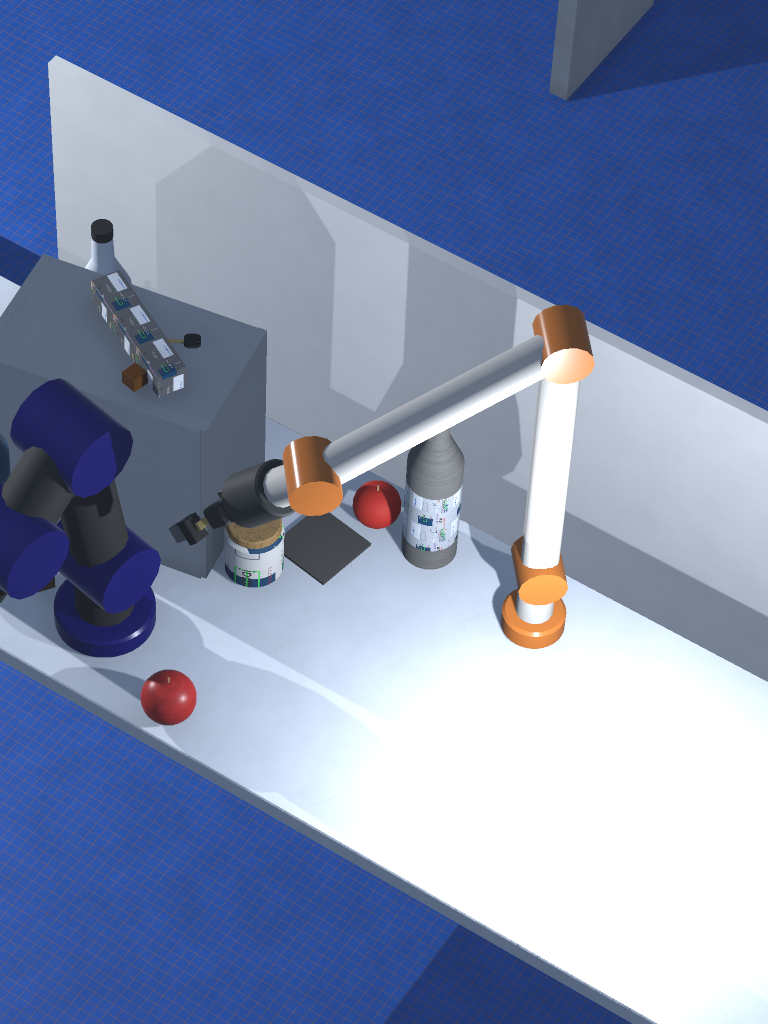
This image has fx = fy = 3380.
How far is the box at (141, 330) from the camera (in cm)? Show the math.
Physical size ~ 5.1 cm
Edges: (122, 344), (154, 322)
Size in the image = sqrt((154 - 122)**2 + (344 - 322)**2) = 39 px
Distance from the camera = focal length * physical size / size in the image = 3380 * 5.1 / 39 = 442.0 cm
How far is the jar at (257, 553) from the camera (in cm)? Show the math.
Physical size ~ 7.9 cm
Edges: (224, 553), (283, 553)
Size in the image = 283 - 224 = 59 px
Distance from the camera = focal length * physical size / size in the image = 3380 * 7.9 / 59 = 452.6 cm
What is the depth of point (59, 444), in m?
4.129
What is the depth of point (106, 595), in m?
4.364
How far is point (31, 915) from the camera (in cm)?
510.1
